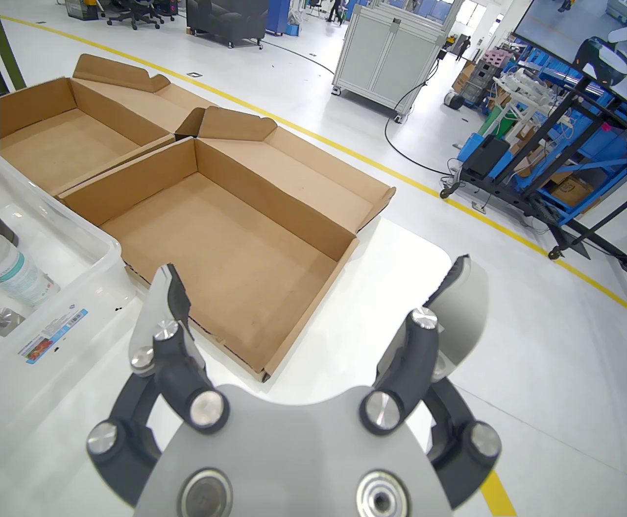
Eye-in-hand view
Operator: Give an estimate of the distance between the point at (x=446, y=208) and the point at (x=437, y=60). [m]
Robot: roughly 1.603 m
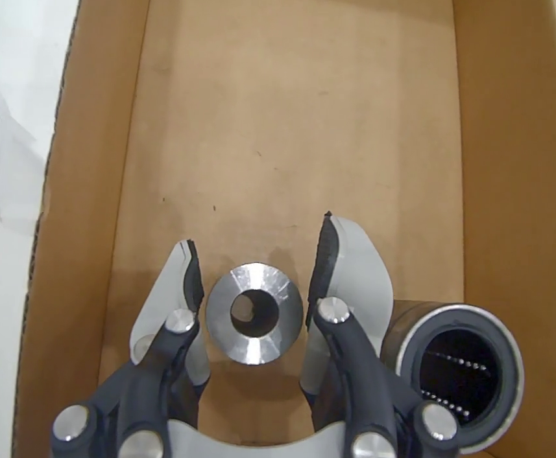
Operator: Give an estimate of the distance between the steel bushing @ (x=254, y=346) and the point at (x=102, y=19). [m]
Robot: roughly 0.150 m
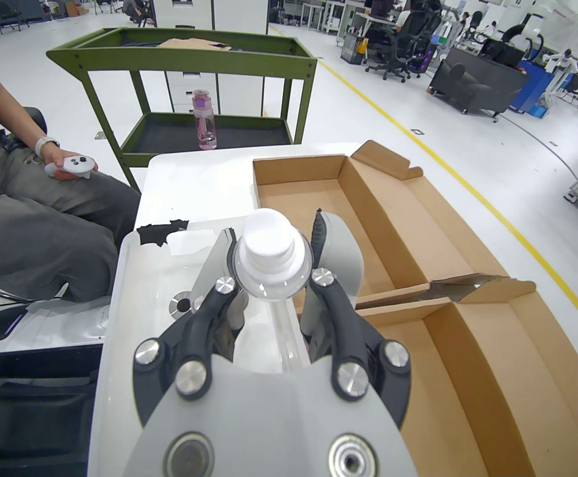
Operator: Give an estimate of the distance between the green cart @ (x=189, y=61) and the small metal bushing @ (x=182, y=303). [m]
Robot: roughly 0.630 m
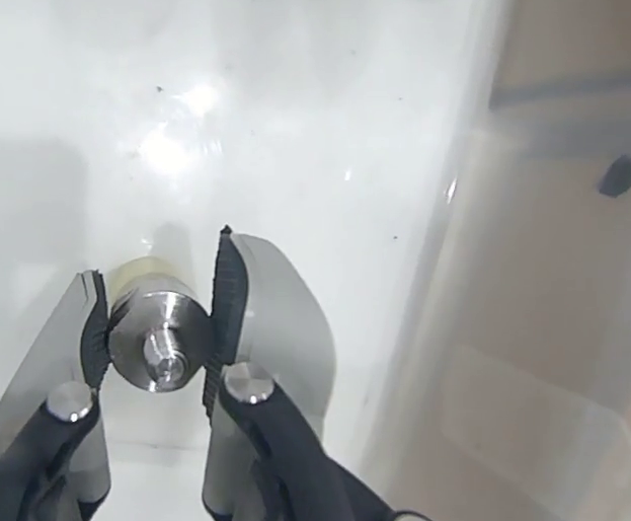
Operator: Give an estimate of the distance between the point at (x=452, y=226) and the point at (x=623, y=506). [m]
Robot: roughly 0.094 m
